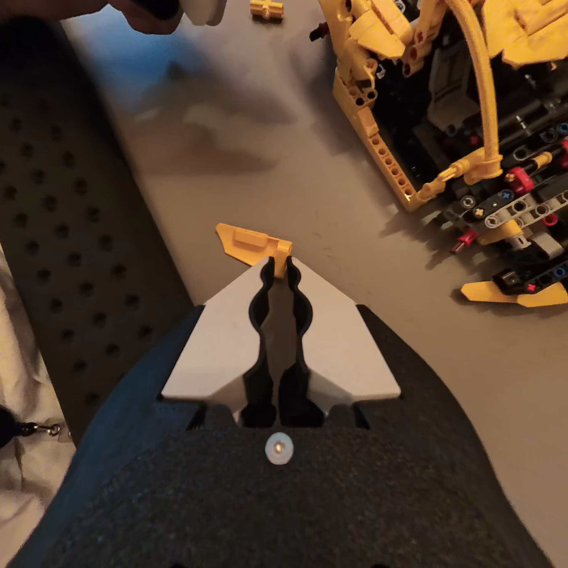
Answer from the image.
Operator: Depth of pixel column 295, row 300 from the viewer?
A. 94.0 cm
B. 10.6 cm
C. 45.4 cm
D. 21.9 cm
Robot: B
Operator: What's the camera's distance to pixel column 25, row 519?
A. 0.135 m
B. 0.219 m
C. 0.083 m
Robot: A
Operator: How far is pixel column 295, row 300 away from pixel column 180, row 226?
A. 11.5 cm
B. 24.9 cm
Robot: A
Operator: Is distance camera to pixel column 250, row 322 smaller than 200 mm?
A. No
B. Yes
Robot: B
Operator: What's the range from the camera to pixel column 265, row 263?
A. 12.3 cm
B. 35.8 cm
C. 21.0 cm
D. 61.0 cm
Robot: A
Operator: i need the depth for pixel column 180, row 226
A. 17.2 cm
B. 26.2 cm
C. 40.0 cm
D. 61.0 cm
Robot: A
